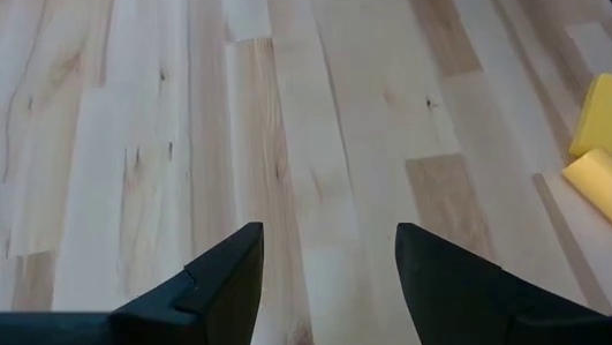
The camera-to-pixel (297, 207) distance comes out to 27.4 cm.
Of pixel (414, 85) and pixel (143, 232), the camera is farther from pixel (414, 85).
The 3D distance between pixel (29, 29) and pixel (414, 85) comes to 37.4 cm.
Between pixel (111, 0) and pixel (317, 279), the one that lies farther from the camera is pixel (111, 0).
